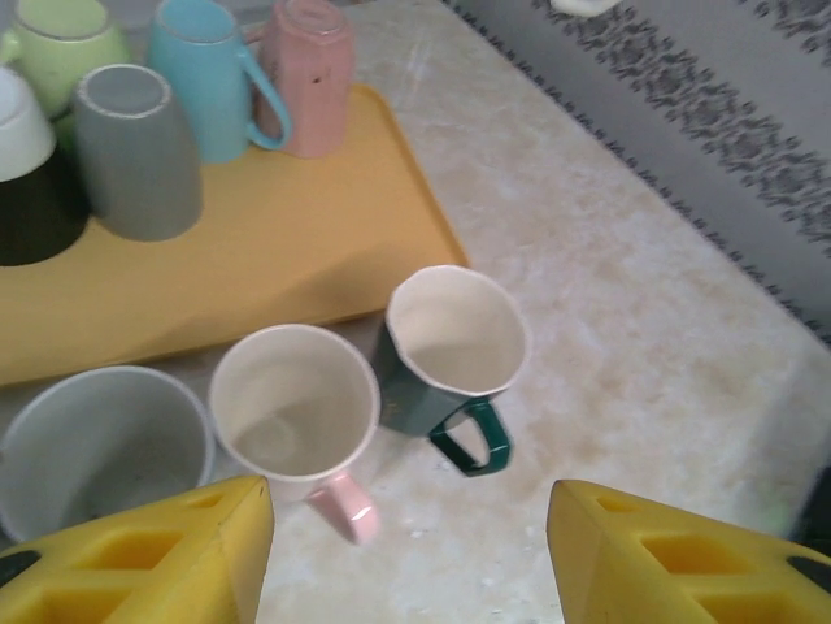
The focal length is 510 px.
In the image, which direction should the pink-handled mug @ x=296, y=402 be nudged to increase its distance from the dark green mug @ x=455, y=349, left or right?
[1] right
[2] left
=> 2
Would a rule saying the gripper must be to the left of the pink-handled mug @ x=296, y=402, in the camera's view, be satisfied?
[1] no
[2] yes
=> 1
